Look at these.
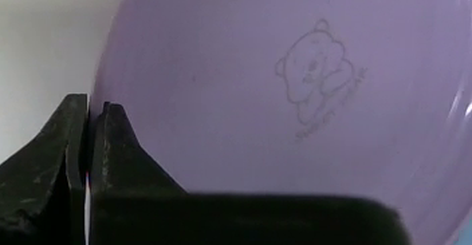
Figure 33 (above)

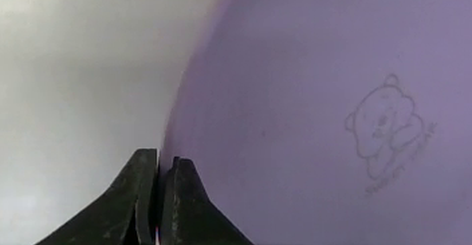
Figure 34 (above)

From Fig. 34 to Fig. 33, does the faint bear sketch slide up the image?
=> Yes.
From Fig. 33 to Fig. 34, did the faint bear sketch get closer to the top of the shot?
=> No.
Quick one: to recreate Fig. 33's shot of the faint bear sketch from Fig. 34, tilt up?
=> No.
